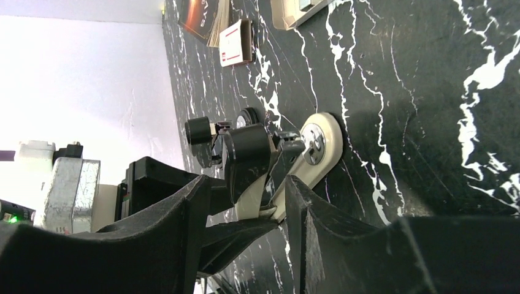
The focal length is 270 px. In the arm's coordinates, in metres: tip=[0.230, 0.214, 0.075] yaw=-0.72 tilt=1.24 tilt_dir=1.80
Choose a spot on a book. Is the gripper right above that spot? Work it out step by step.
Book: at (205, 13)
Spot straight below the gripper: (326, 167)
Offset right in the image ≈ -0.247 m
Offset up in the image ≈ 0.131 m
Image right, in the arm's axes = (cos(yaw), sin(yaw)) = (cos(-0.72), sin(-0.72)) = (0.752, -0.659)
Image up, in the arm's axes = (-sin(yaw), cos(yaw)) = (0.659, 0.752)
Move = offset right × image right + offset up × image up = -0.247 × (0.752, -0.659) + 0.131 × (0.659, 0.752) = (-0.099, 0.261) m
Goal = tip + move = (0.230, 0.214) + (-0.099, 0.261) = (0.131, 0.475) m
Length of the move = √((-0.099)² + 0.261²) = 0.279 m
Lined up (within 0.02 m)? 0.279 ≥ 0.02, so no
